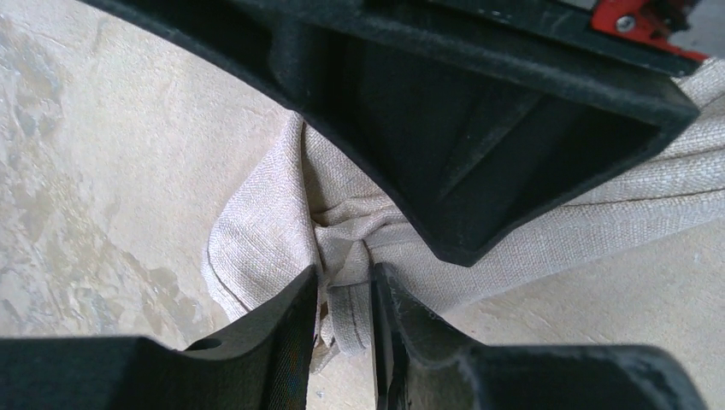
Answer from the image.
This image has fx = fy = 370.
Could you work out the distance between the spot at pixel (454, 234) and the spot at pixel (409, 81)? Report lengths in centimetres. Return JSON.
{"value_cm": 5.1}
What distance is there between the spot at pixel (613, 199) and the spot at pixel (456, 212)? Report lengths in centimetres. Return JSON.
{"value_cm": 6.5}
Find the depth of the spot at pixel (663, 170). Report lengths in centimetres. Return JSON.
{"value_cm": 11.7}
